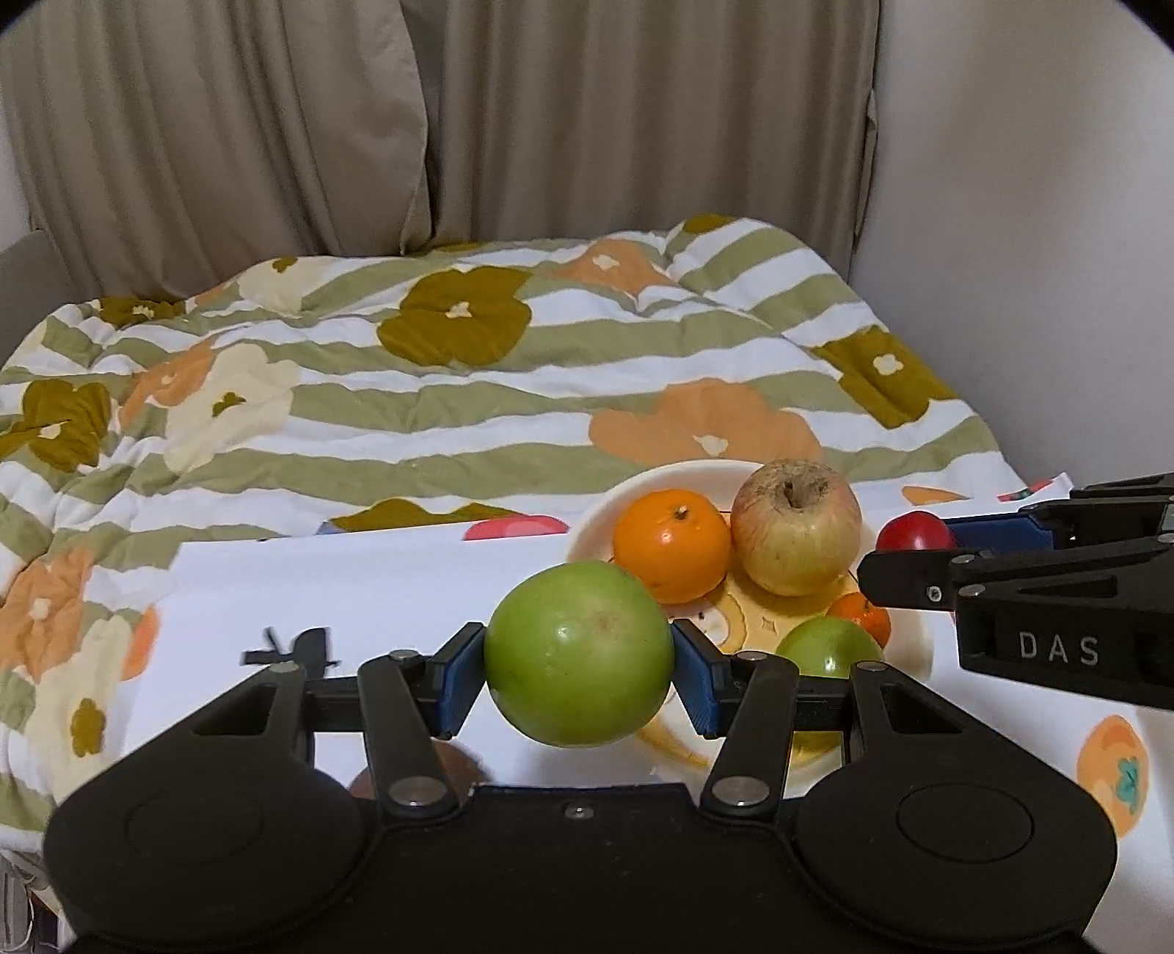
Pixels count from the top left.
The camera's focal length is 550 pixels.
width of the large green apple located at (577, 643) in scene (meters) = 0.05
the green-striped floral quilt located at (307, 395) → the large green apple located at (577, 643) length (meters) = 0.72
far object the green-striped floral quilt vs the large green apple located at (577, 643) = green-striped floral quilt
